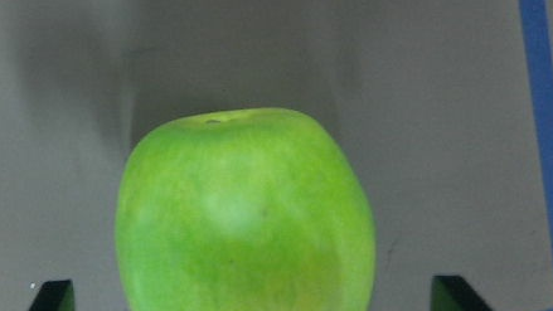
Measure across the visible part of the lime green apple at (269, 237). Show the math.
Physical size ≈ 7.8 cm
Edges: (118, 254), (373, 226)
Size in pixels = √((373 - 118)² + (254 - 226)²) = 257 px
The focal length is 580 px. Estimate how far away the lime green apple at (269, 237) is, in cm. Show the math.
Depth = focal length × physical size / size in pixels = 580 × 7.8 / 257 = 17.6 cm
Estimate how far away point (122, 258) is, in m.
0.177
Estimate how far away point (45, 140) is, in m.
0.219
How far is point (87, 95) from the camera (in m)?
0.215
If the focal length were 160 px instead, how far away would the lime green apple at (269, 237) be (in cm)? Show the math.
Depth = focal length × physical size / size in pixels = 160 × 7.8 / 257 = 4.9 cm
